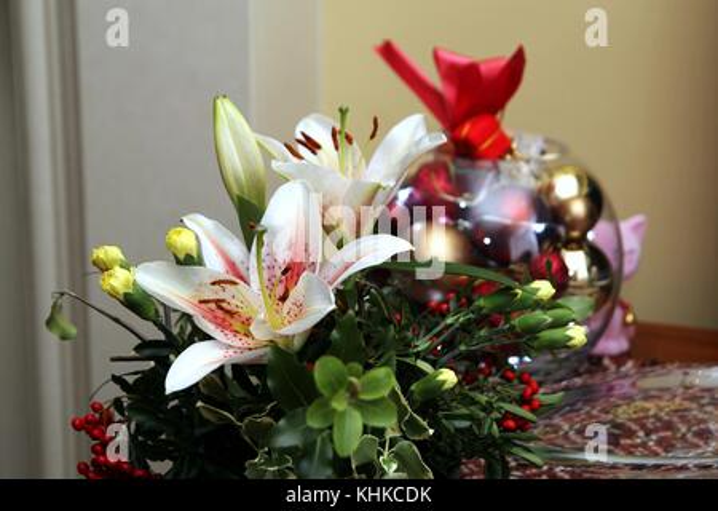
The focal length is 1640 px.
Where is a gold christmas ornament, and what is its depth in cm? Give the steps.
Position in the image: (439, 251)
Edges: (425, 302), (449, 224)
Apparent size = sqrt((449 - 425)^2 + (302 - 224)^2) = 82 px
True size ≈ 8.1 cm
Distance from the camera = focal length * true size / apparent size = 1640 * 8.1 / 82 = 162.0 cm
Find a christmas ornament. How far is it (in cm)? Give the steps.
Position in the image: (589, 273)
Edges: (573, 246), (605, 302)
Apparent size = sqrt((605 - 573)^2 + (302 - 246)^2) = 64 px
True size ≈ 6.8 cm
Distance from the camera = focal length * true size / apparent size = 1640 * 6.8 / 64 = 174.2 cm
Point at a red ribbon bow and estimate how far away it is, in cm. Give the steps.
Position in the image: (465, 95)
Edges: (383, 43), (509, 139)
Apparent size = sqrt((509 - 383)^2 + (139 - 43)^2) = 158 px
True size ≈ 17.0 cm
Distance from the camera = focal length * true size / apparent size = 1640 * 17.0 / 158 = 176.5 cm
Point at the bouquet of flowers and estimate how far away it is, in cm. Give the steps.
Position in the image: (315, 331)
Edges: (47, 321), (583, 336)
Apparent size = sqrt((583 - 47)^2 + (336 - 321)^2) = 536 px
True size ≈ 38.3 cm
Distance from the camera = focal length * true size / apparent size = 1640 * 38.3 / 536 = 117.2 cm
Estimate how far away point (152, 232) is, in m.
1.607
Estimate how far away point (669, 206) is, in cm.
214.2
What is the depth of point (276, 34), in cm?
165.0
